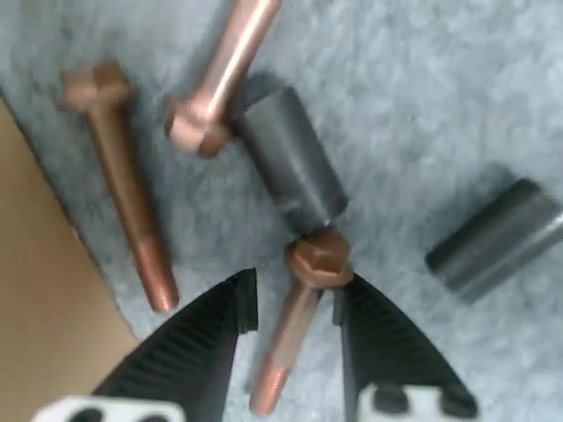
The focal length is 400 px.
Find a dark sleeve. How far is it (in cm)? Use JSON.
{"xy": [290, 162], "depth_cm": 9.6}
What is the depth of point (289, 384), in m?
0.143
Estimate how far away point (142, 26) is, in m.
0.103
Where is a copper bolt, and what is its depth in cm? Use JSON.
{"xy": [292, 330], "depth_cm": 12.3}
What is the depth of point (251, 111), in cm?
9.3
